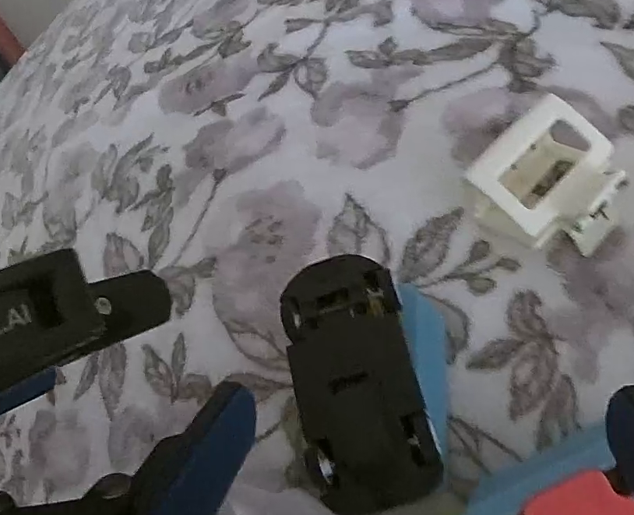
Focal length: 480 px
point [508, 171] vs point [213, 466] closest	point [213, 466]
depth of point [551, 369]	5.7 inches
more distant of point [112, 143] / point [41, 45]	point [41, 45]
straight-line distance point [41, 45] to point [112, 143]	18.5 inches
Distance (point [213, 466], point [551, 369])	4.5 inches
